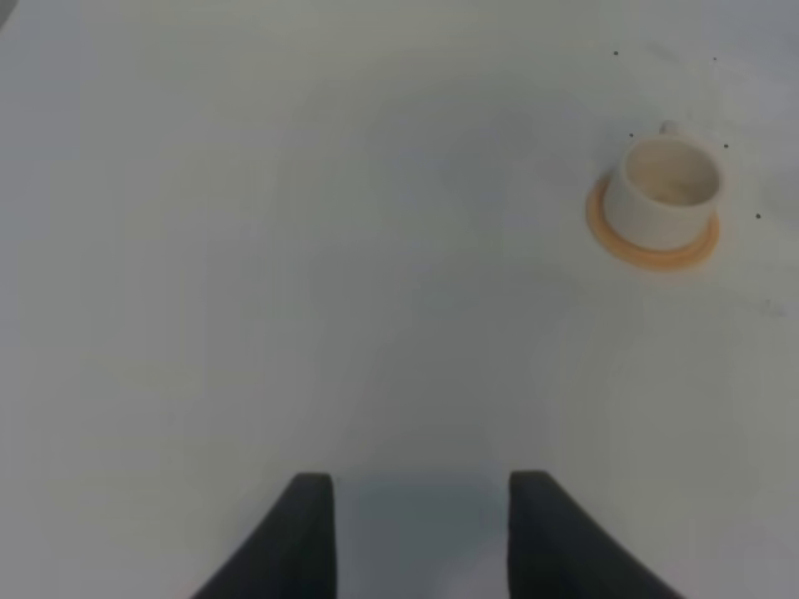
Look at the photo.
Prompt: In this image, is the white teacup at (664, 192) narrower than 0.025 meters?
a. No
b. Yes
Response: a

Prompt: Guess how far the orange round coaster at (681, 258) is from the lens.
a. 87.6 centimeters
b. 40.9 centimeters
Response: b

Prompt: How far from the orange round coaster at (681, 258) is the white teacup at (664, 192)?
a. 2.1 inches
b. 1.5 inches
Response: b

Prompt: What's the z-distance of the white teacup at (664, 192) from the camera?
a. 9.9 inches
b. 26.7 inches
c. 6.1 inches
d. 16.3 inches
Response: d

